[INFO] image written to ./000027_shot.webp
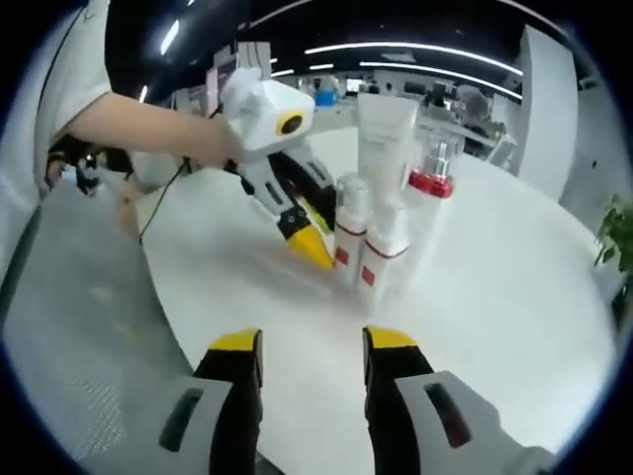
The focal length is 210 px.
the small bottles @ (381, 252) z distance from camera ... 15 cm
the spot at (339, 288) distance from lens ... 23 cm
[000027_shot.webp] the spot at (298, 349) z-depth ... 17 cm
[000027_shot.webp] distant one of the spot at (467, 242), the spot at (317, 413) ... The spot at (467, 242)
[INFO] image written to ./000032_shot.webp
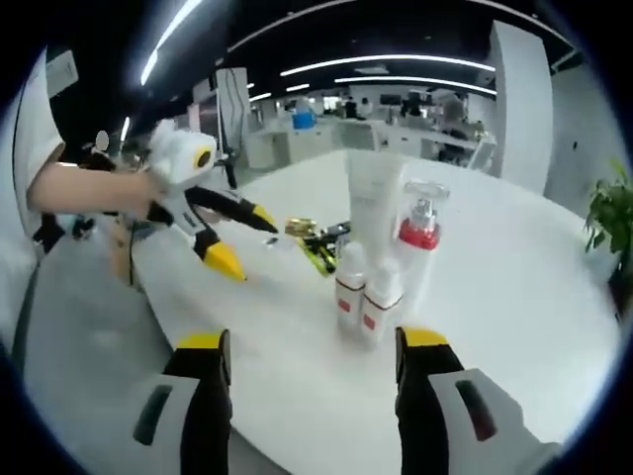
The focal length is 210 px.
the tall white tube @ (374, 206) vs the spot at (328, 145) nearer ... The tall white tube @ (374, 206)
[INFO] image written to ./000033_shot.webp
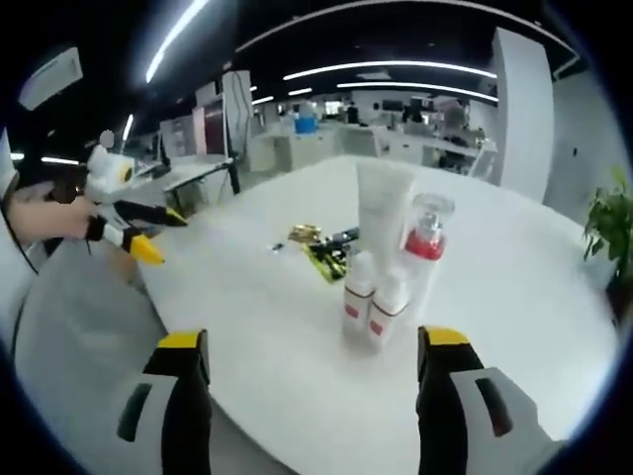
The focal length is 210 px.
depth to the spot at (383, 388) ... 18 cm
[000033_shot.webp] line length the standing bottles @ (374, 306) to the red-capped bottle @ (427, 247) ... 7 cm
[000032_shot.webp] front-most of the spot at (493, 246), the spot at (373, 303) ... The spot at (373, 303)
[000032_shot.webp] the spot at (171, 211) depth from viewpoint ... 20 cm
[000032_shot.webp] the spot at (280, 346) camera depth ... 22 cm
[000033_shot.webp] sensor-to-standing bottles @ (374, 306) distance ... 18 cm
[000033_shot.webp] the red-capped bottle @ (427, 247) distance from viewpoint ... 17 cm
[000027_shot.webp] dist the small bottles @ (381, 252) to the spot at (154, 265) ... 32 cm
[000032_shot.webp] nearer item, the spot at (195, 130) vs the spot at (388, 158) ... The spot at (388, 158)
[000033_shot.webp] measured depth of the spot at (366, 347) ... 22 cm
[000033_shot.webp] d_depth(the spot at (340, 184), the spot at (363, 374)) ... 54 cm
